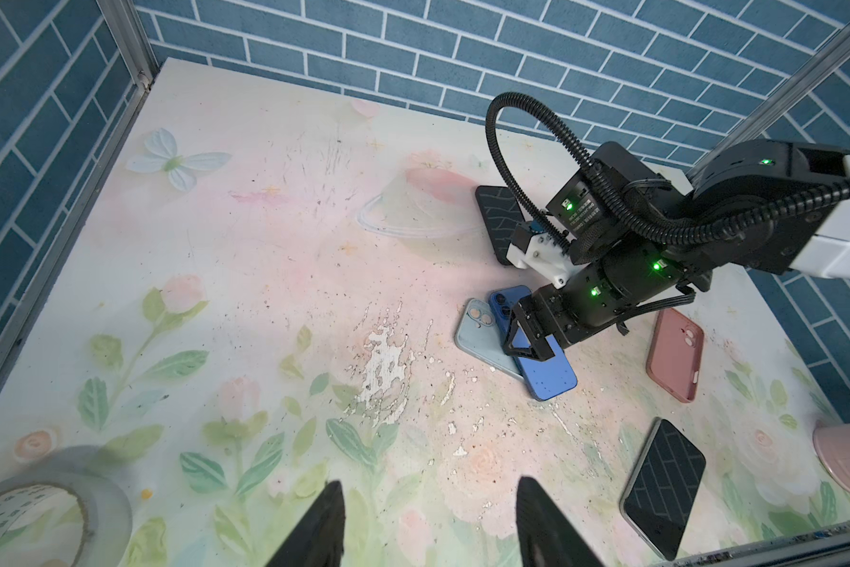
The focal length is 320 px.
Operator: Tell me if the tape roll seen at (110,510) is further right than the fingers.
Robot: no
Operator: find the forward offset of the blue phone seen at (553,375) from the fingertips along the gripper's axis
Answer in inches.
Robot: 10.1 in
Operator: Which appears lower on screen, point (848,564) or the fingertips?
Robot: point (848,564)
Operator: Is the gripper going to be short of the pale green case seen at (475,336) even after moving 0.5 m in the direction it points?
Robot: no
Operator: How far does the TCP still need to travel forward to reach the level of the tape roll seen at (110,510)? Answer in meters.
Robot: 0.095 m
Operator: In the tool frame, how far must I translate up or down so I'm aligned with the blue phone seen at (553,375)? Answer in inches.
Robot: 6.4 in down
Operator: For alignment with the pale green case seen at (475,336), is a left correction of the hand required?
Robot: no
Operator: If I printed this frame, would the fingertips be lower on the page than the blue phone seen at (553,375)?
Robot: yes
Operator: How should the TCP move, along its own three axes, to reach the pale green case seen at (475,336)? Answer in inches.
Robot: 2.5 in right, 5.3 in down and 11.7 in forward
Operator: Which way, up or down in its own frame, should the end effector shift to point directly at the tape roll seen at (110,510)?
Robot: down
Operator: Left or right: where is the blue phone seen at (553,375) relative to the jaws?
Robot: right
